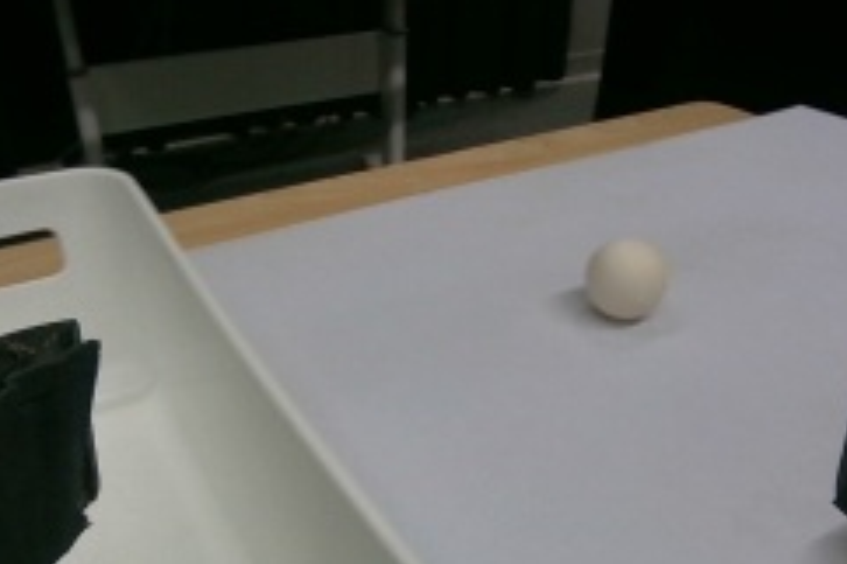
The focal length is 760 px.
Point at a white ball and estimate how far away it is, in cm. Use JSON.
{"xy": [624, 267], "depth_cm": 36.4}
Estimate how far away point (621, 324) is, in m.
0.380
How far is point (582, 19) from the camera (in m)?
2.713
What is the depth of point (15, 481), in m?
0.072
